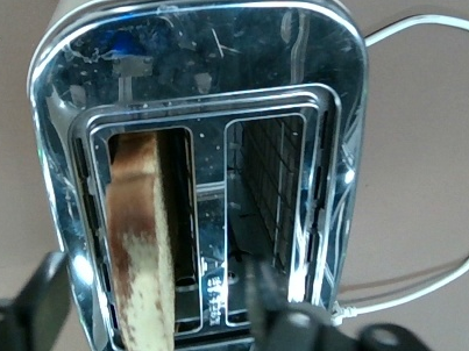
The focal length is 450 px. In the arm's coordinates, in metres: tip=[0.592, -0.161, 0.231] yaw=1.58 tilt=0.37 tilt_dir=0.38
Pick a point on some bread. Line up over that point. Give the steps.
Bread: at (137, 195)
Where the gripper would land: (158, 247)
Gap right in the picture ≈ -0.006 m
Gap up in the picture ≈ 0.014 m
Picture right, in the arm's axes = (cos(yaw), sin(yaw)) = (cos(1.58), sin(1.58)) = (-0.009, 1.000)
Picture up, in the arm's axes = (-sin(yaw), cos(yaw)) = (-1.000, -0.009)
Move = gap right × picture right + gap up × picture up = -0.006 × (-0.009, 1.000) + 0.014 × (-1.000, -0.009) = (-0.014, -0.006) m
New position = tip + move = (0.592, -0.161) + (-0.014, -0.006) = (0.578, -0.167) m
Length of the move = √((-0.014)² + (-0.006)²) = 0.015 m
Lined up already (within 0.02 m)? 0.015 < 0.02, so yes
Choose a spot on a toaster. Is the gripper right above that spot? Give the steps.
Toaster: at (186, 38)
Where the gripper would land: (158, 247)
Gap right in the picture ≈ 0.018 m
Gap up in the picture ≈ 0.073 m
Picture right, in the arm's axes = (cos(yaw), sin(yaw)) = (cos(1.58), sin(1.58)) = (-0.009, 1.000)
Picture up, in the arm's axes = (-sin(yaw), cos(yaw)) = (-1.000, -0.009)
Move = gap right × picture right + gap up × picture up = 0.018 × (-0.009, 1.000) + 0.073 × (-1.000, -0.009) = (-0.073, 0.017) m
New position = tip + move = (0.592, -0.161) + (-0.073, 0.017) = (0.519, -0.144) m
Length of the move = √((-0.073)² + 0.017²) = 0.075 m
Lined up (within 0.02 m)? 0.075 ≥ 0.02, so no
